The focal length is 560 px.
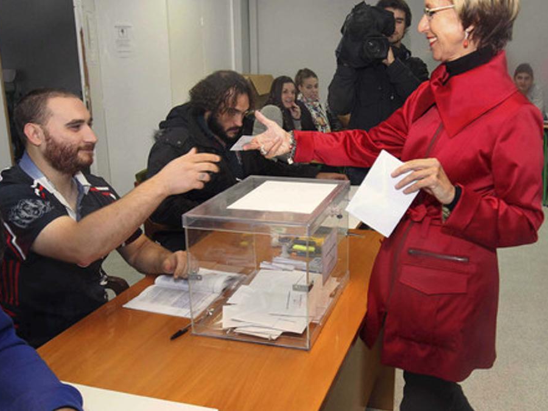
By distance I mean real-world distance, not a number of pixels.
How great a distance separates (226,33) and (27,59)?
8.14 feet

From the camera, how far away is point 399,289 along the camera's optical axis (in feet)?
4.66

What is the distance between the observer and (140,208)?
1503mm

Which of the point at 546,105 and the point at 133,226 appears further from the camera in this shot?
the point at 546,105

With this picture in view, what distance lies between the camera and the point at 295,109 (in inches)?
176

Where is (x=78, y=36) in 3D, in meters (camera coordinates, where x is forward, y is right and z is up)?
(4.42, -1.55, 1.35)

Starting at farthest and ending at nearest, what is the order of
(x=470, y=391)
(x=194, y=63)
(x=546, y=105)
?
1. (x=546, y=105)
2. (x=194, y=63)
3. (x=470, y=391)

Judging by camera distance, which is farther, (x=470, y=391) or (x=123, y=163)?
(x=123, y=163)

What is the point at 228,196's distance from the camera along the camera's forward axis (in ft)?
5.04

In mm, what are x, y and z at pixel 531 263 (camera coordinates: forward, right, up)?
(4030, 1859, -421)

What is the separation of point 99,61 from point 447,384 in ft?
13.6

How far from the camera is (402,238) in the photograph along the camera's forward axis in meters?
1.44

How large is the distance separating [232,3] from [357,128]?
4.39 metres

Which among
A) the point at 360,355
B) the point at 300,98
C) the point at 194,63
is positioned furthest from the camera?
the point at 194,63

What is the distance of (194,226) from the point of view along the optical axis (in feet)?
4.57

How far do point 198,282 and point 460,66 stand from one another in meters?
0.91

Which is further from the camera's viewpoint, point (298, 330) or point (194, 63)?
point (194, 63)

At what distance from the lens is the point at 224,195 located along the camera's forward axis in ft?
5.08

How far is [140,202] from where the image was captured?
1.50 m

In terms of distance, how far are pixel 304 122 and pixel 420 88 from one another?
285cm

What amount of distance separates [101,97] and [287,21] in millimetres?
3542

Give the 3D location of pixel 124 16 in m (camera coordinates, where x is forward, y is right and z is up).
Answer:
(4.71, -1.27, 1.60)

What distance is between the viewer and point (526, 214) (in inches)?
50.9
